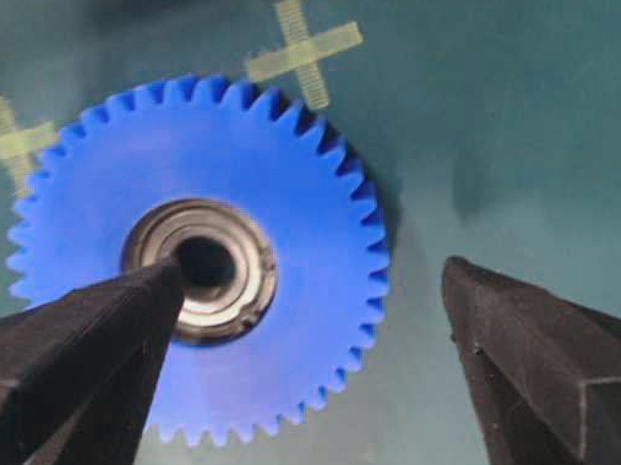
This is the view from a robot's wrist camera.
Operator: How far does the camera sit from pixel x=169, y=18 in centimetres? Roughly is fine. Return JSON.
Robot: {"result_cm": 18}
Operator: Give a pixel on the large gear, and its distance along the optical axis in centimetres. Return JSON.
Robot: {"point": [200, 274], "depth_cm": 19}
